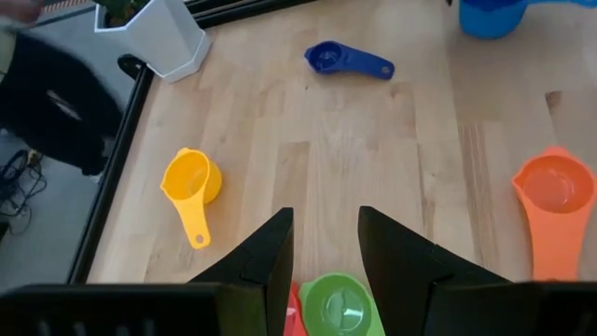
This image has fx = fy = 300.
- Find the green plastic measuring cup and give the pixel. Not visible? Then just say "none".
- (340, 303)
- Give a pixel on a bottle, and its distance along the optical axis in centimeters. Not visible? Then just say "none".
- none
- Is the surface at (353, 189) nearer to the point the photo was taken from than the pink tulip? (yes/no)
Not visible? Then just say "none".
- none
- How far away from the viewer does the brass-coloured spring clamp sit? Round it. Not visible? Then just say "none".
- none
